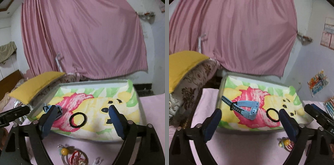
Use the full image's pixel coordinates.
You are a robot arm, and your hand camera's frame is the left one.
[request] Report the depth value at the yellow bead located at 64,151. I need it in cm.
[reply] 11.4 cm
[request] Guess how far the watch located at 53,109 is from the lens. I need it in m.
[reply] 0.096 m
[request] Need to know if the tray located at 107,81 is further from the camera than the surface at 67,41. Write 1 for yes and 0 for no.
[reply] 0
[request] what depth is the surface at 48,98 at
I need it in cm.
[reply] 32.9 cm
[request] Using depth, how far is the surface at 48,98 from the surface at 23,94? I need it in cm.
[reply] 35.3 cm
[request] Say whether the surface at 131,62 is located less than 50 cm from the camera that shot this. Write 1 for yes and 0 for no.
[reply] 0
